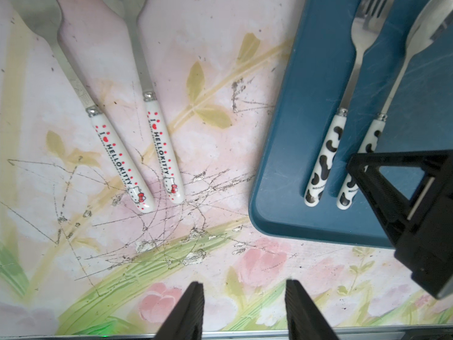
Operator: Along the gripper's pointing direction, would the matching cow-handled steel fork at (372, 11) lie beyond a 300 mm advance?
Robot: no
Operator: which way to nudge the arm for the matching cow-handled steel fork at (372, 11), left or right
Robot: right
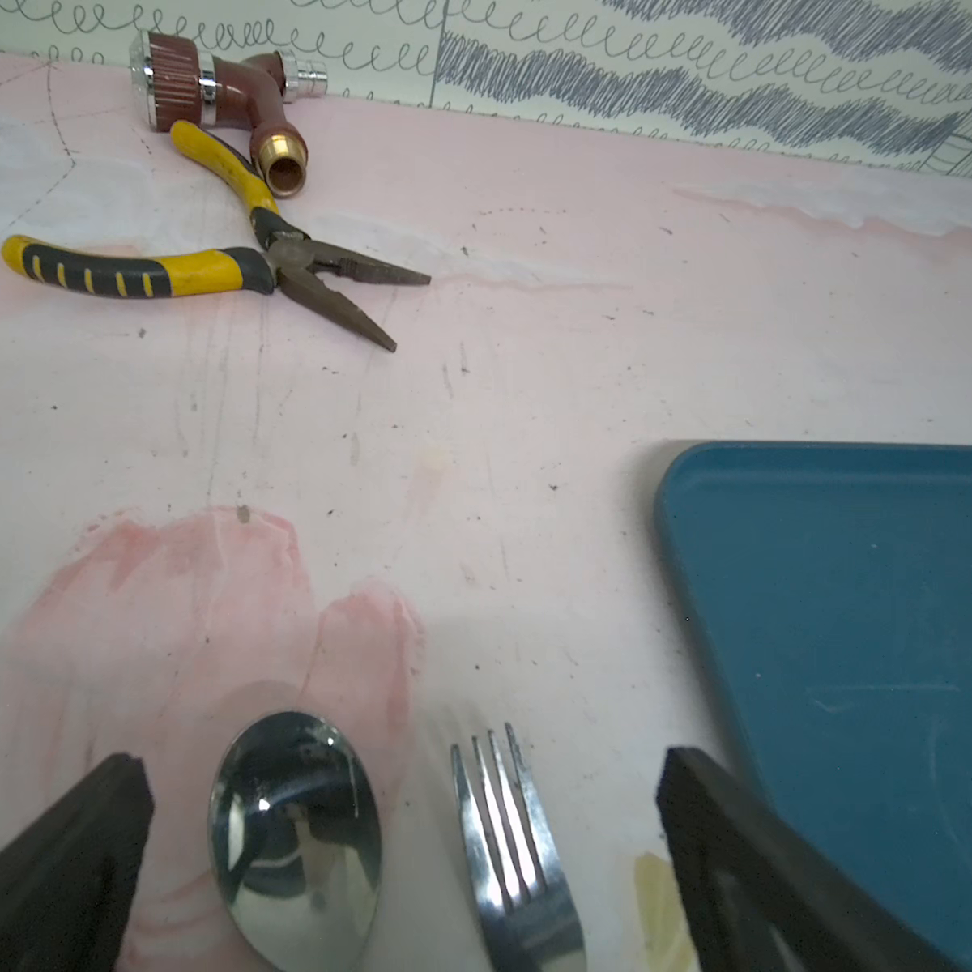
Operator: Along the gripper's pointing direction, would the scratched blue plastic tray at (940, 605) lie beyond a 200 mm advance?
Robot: no
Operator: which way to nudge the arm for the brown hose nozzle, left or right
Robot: left
